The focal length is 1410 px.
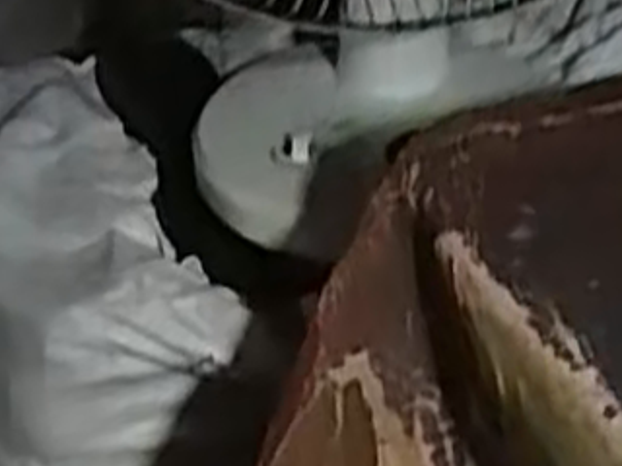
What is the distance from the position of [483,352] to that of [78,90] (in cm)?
45.4

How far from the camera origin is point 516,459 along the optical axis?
1.857ft

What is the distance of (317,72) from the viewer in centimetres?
90.9

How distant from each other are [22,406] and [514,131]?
33.9 centimetres

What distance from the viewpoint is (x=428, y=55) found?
901 millimetres

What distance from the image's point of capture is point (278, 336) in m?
0.766

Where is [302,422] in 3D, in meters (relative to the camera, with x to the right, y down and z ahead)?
(-0.004, 0.085, 0.631)

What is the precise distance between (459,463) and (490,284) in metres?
0.083

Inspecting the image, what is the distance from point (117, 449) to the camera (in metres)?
0.822

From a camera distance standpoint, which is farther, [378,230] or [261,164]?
[261,164]

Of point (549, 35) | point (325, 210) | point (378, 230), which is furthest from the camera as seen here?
point (549, 35)

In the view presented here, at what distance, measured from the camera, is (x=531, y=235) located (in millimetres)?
604

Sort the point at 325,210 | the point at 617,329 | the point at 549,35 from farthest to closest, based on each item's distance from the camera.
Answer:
1. the point at 549,35
2. the point at 325,210
3. the point at 617,329

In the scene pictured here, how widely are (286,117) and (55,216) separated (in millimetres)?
160

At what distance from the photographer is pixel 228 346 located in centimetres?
76.5

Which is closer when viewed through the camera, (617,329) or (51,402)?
(617,329)

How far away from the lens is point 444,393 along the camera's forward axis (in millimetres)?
621

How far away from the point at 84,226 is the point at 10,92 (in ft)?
0.438

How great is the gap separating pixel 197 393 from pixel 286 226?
10.6cm

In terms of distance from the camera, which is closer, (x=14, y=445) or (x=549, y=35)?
(x=14, y=445)

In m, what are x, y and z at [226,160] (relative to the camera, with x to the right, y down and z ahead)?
(-0.048, -0.041, 0.806)

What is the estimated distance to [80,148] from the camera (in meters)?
0.902

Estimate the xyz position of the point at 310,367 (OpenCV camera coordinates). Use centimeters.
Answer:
(-0.1, 6.2, 64.3)
